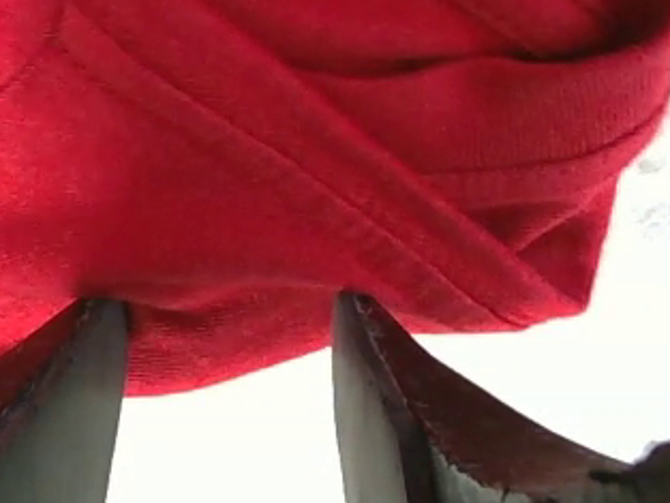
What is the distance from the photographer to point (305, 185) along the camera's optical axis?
0.441ft

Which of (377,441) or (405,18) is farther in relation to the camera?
(405,18)

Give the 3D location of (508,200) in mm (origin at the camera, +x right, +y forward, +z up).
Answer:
(28, 140, 9)

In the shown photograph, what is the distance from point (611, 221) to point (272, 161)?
64mm

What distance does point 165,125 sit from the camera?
127 mm

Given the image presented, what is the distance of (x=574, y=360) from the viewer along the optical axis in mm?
191

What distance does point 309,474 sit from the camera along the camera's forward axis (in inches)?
8.06

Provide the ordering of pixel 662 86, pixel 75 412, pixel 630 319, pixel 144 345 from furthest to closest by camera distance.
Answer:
pixel 630 319 → pixel 144 345 → pixel 662 86 → pixel 75 412

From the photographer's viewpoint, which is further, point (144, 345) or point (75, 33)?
point (144, 345)

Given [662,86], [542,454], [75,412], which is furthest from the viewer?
[662,86]

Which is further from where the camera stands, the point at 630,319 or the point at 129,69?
the point at 630,319

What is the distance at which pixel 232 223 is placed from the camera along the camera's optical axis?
0.138 metres

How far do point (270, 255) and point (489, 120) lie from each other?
0.136ft

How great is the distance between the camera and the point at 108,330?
0.128m

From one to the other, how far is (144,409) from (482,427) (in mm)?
104

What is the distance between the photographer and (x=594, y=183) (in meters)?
0.142

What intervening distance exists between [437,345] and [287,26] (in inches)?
3.20

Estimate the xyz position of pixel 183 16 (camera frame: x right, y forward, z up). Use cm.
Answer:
(-2.2, 11.6, 3.3)

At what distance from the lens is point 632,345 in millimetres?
191

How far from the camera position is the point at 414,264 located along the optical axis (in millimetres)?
144

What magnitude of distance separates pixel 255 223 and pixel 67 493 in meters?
0.053

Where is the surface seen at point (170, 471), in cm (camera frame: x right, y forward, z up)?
(-3.8, 19.3, -5.0)
